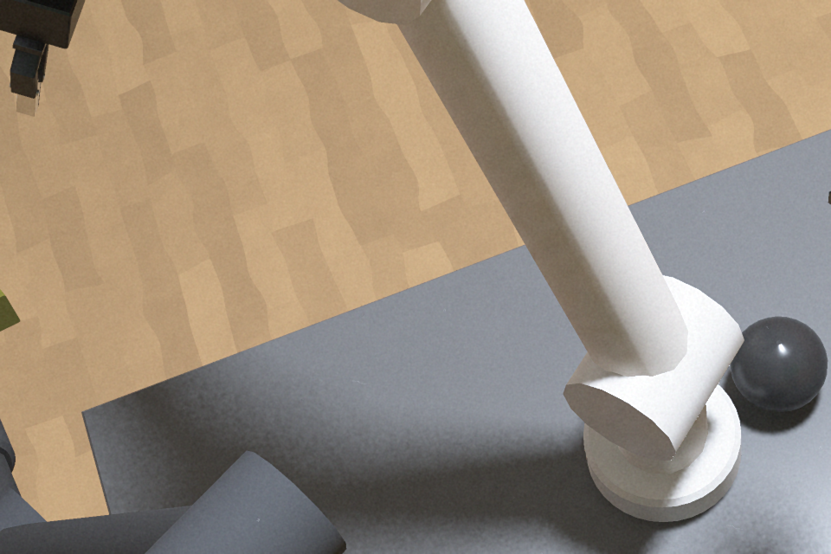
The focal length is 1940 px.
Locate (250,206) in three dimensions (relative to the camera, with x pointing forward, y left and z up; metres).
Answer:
(2.590, 0.220, 0.094)

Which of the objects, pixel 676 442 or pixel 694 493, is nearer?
pixel 676 442

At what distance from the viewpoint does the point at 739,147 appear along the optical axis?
2.513m

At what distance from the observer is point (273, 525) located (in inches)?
31.74

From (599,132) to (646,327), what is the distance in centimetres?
140.7

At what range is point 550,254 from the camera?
111.4cm

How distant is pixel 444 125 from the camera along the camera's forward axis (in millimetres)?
2602

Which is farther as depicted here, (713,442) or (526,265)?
(526,265)

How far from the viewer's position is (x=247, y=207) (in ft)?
8.497

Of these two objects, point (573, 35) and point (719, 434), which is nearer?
point (719, 434)

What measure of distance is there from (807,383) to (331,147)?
53.93 inches

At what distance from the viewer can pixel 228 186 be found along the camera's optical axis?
2611mm

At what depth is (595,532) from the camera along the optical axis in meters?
1.347

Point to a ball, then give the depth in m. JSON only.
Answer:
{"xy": [780, 364], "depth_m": 1.317}

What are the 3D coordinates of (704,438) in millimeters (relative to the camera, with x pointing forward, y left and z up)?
(1318, -196, -110)

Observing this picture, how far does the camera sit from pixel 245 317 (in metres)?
2.509

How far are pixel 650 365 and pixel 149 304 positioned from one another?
56.42 inches

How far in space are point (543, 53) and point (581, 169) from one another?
81mm
